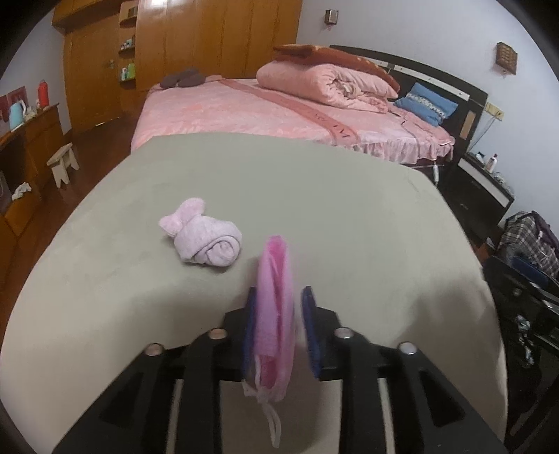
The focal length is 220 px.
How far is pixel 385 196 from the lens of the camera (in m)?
0.261

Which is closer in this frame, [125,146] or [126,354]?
[126,354]

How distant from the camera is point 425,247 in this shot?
20.5 centimetres

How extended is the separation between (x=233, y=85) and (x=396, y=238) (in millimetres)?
1468

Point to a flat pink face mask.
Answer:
[275, 297]

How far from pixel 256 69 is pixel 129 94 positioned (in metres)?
1.844

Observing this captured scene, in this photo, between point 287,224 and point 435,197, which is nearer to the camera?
point 287,224

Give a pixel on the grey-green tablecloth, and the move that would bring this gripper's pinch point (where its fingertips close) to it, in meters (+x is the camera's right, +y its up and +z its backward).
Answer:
(314, 196), offset (0.040, 0.082, -0.107)

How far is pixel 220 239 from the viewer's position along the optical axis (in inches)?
5.28

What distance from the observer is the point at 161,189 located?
0.723ft

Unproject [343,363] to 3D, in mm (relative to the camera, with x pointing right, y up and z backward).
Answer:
(23, -45, -65)

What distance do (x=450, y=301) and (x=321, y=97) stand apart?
38.52 inches

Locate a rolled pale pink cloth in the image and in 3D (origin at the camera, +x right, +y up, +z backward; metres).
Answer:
(204, 242), at (-0.049, -0.003, -0.133)

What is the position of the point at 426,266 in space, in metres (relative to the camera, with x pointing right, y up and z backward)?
(0.155, -0.030, -0.186)

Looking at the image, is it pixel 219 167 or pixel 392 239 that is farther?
pixel 219 167

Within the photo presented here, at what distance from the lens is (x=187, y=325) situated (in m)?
0.126

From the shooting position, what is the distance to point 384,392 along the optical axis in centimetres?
10.5

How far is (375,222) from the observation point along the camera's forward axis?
22.1 cm

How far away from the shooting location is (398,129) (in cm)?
86.3

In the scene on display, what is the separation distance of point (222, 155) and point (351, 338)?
28.6 cm
